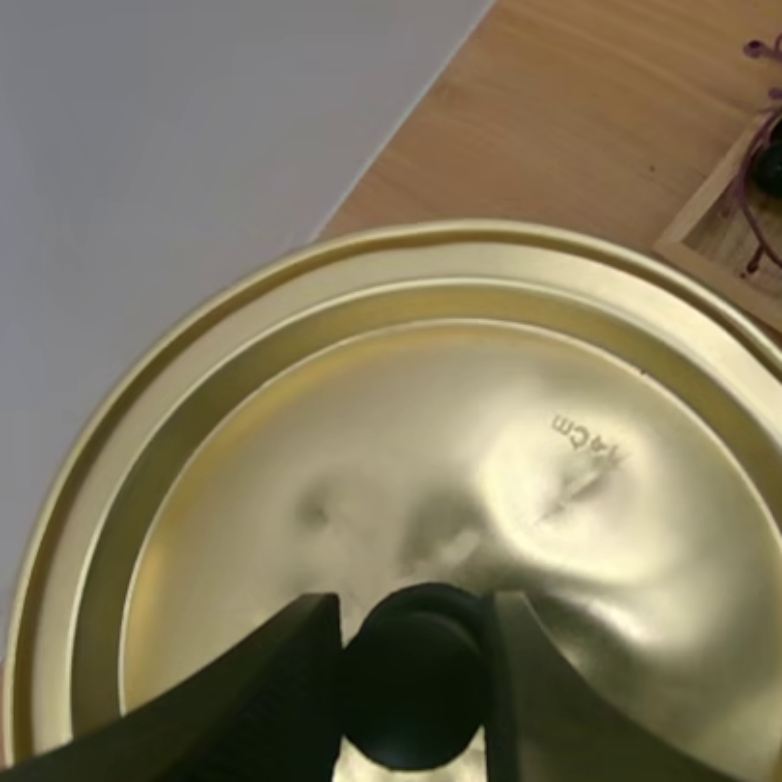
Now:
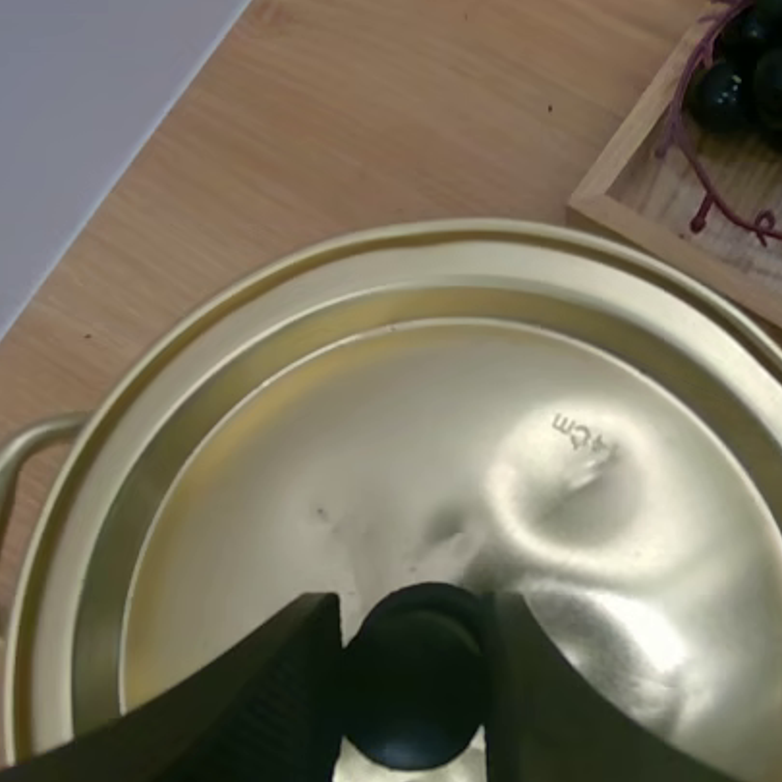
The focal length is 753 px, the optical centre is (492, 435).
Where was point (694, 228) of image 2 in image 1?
[749, 270]
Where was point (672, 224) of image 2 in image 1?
[735, 267]
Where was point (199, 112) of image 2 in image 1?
[389, 167]
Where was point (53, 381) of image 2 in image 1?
hidden
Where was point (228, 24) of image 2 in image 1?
[415, 100]
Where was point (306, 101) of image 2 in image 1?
[467, 160]
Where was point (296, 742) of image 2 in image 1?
on the gripper
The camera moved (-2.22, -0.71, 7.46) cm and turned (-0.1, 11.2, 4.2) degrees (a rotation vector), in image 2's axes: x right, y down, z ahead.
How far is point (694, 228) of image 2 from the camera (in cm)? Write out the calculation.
Same point in image 1: (749, 270)
Lens distortion: small
Without the rotation = (749, 270) rotated by (0.1, -11.2, -4.2) degrees = (581, 264)
Parallax in x = 581 − 694 = -113 px
Pixels from centre = 581 − 492 = 89 px
Depth = (focal length × move right − pixels from centre × move ahead) ÷ parallax = (753 × (-2.22) − 89 × 7.46) ÷ (-113) = (-1671.66 − 663.94) ÷ (-113) = -2335.6 ÷ (-113) = 20.7 cm
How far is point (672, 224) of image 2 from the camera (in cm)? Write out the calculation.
Same point in image 1: (735, 267)
Lens distortion: small
Without the rotation = (735, 267) rotated by (0.1, -11.2, -4.2) degrees = (568, 261)
Parallax in x = 568 − 672 = -104 px
Pixels from centre = 568 − 492 = 76 px
Depth = (focal length × move right − pixels from centre × move ahead) ÷ parallax = (753 × (-2.22) − 76 × 7.46) ÷ (-104) = (-1671.66 − 566.96) ÷ (-104) = -2238.62 ÷ (-104) = 21.5 cm
